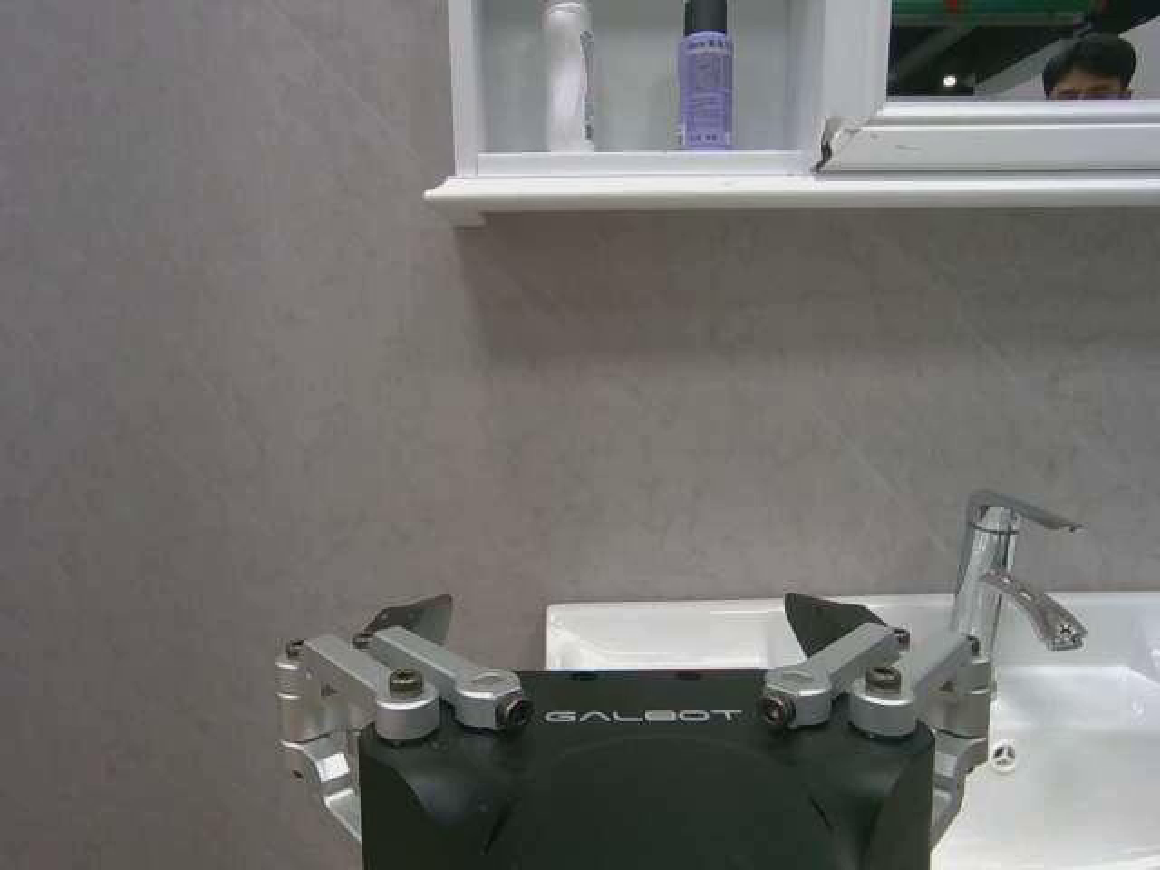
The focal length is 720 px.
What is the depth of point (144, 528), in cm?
70.6
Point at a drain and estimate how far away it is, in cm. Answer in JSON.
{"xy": [1005, 760], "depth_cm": 61.6}
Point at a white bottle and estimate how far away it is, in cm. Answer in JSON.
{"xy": [570, 44], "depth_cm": 55.6}
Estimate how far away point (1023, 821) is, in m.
0.612
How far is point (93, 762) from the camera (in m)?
0.752
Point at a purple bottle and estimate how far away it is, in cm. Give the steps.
Pixel: (707, 46)
Opposite edges: (678, 75), (733, 75)
Size in the image = 733 - 678 = 55 px
True size ≈ 4.3 cm
Depth = focal length × true size / size in the image = 720 × 4.3 / 55 = 56.3 cm
